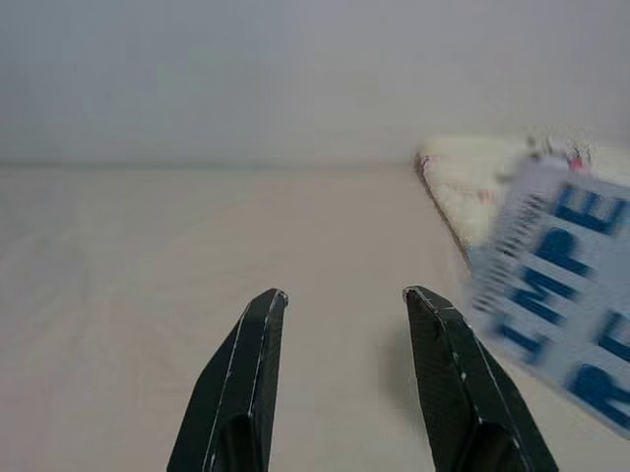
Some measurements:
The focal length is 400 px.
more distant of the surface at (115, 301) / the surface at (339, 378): surface at (115, 301)
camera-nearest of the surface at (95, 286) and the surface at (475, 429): surface at (475, 429)
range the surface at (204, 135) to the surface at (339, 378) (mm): 651
